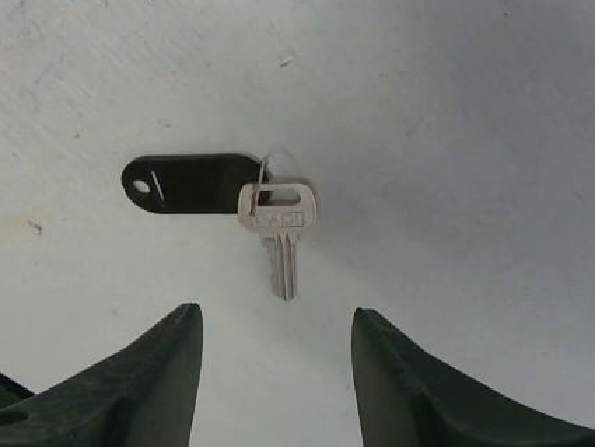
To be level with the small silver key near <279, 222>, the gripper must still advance 4 cm.
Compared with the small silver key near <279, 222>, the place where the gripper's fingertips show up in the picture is lower.
